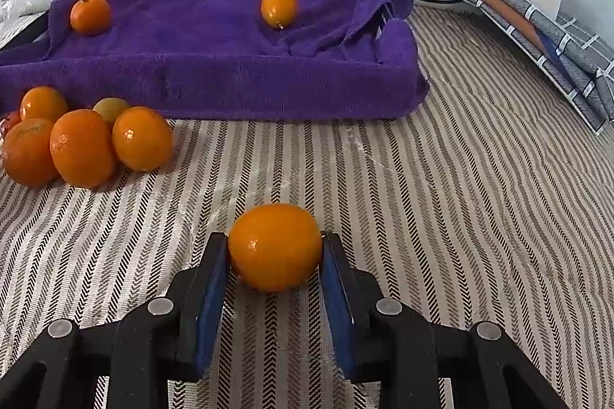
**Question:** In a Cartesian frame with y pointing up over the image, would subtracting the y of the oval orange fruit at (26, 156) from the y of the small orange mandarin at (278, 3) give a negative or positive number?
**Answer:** Positive.

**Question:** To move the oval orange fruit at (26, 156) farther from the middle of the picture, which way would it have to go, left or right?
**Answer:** Left.

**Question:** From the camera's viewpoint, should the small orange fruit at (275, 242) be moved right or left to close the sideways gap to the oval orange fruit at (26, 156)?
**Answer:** Left.

